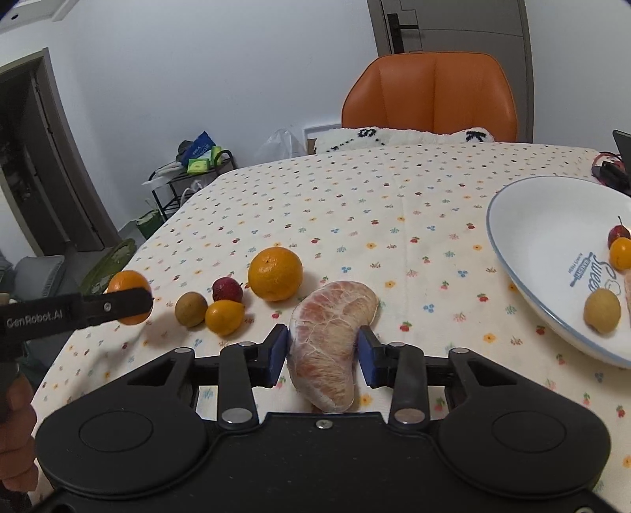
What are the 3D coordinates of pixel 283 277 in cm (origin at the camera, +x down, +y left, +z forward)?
(1.1, 2.8, 19.6)

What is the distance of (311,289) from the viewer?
216mm

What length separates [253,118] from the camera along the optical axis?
1.61m

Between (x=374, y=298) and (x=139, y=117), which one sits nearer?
(x=374, y=298)

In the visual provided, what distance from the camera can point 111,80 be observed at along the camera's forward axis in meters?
1.45

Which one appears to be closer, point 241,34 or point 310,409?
point 310,409

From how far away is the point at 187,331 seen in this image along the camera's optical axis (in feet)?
0.67

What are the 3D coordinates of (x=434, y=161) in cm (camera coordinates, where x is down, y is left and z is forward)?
(-13.2, -14.7, 36.0)

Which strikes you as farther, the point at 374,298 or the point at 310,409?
the point at 374,298

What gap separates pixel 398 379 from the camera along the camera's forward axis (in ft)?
0.24

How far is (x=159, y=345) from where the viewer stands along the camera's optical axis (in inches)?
7.75

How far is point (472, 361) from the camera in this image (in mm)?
81

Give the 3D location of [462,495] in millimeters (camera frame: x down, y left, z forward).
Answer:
(39, -23, 33)

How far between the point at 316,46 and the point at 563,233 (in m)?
1.60

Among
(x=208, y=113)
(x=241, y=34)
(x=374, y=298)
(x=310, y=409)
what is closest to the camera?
(x=310, y=409)

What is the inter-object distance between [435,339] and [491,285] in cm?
6.1

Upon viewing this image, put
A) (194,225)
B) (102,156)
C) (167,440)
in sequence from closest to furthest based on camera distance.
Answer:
1. (167,440)
2. (194,225)
3. (102,156)

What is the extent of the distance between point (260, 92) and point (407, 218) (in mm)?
1619

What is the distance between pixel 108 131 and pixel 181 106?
2.693ft

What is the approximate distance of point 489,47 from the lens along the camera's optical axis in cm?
107.6

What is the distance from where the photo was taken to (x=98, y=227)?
2119 millimetres

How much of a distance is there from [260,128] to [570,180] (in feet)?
5.71

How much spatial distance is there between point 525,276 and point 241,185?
1.283 feet
